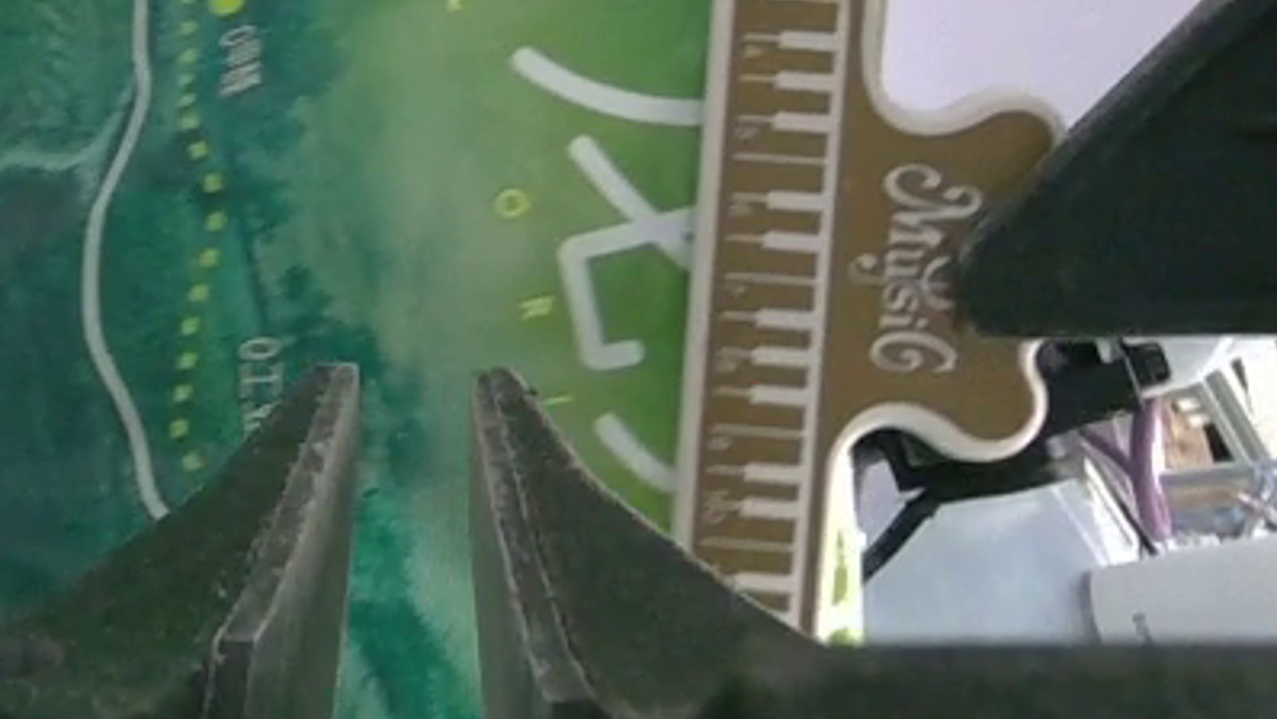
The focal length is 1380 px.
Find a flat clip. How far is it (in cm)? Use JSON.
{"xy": [813, 117], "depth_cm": 16.3}
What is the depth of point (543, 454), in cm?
11.4
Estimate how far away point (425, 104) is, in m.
0.171
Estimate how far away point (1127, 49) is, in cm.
70.4
